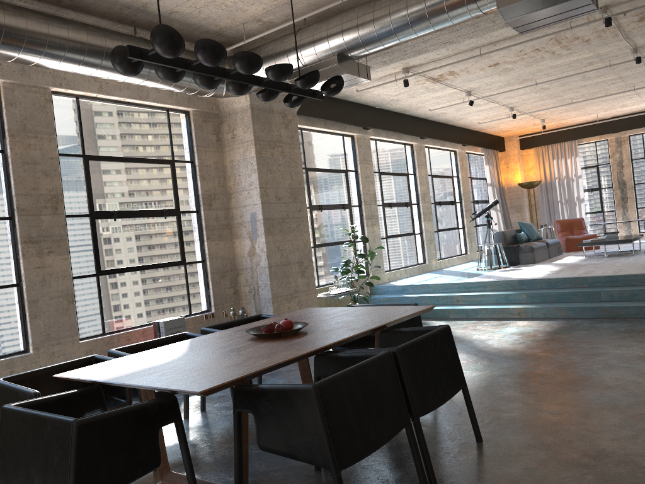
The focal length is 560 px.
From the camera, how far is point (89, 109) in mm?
5936

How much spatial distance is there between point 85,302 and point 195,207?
1.84 metres

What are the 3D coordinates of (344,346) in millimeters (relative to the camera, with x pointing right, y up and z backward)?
(188, -903, -4839)

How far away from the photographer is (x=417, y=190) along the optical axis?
38.5 feet

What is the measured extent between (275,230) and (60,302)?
2.70 m

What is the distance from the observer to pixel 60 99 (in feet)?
18.7

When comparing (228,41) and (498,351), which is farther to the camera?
(228,41)

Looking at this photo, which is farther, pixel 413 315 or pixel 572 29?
pixel 572 29

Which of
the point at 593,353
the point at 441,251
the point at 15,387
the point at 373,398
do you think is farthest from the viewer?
the point at 441,251

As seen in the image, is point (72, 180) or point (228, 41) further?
point (228, 41)

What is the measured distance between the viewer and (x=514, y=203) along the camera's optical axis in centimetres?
1561

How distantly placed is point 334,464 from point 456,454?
1.23 m

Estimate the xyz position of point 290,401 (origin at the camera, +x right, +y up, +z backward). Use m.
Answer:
(-0.14, -0.73, -2.54)

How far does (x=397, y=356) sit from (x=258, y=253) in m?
4.25

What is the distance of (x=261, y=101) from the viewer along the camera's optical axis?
23.4ft

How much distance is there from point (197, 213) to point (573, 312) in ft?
16.3

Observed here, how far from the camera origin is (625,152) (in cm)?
1432

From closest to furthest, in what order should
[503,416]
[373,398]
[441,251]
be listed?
[373,398]
[503,416]
[441,251]

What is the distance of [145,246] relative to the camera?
6.34 metres

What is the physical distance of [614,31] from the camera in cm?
734

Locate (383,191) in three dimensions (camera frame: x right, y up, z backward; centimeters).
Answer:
(116, 97, -1067)

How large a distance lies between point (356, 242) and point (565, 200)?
26.3ft

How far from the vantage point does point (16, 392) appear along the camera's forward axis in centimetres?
325
